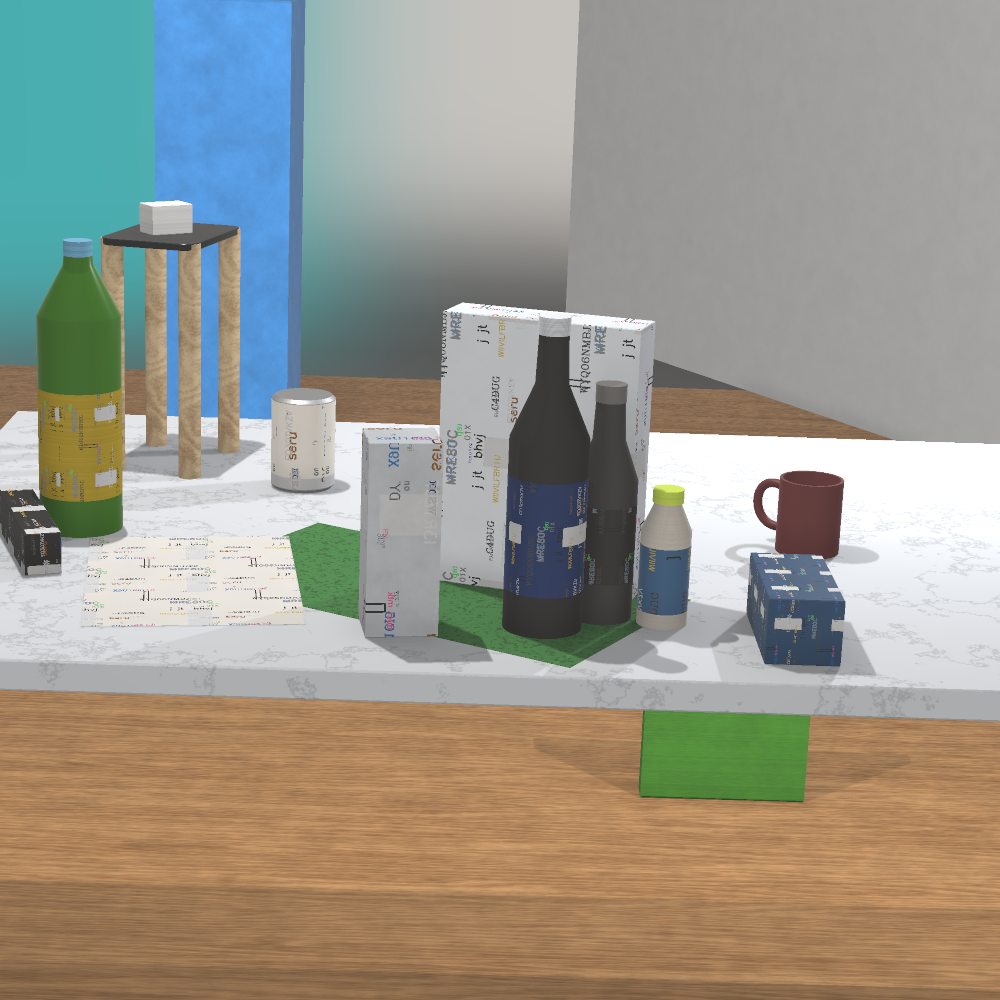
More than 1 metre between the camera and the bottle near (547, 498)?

yes

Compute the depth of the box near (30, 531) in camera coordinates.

2.18 metres

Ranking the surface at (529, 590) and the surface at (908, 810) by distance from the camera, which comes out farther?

the surface at (908, 810)

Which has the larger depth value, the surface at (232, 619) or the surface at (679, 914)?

the surface at (679, 914)

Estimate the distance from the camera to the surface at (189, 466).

2.57 metres

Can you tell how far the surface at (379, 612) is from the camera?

2.03 metres

